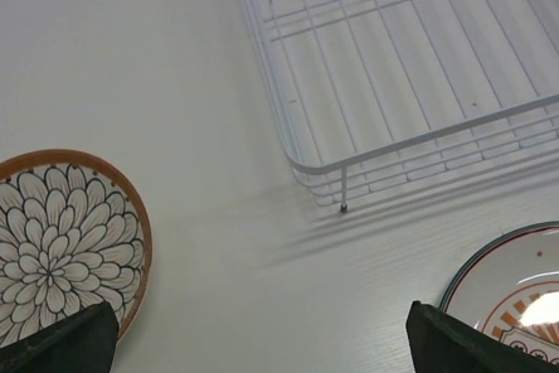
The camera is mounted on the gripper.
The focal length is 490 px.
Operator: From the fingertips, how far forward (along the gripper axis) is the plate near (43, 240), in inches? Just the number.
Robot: 8
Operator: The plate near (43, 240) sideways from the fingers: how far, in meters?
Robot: 0.20 left
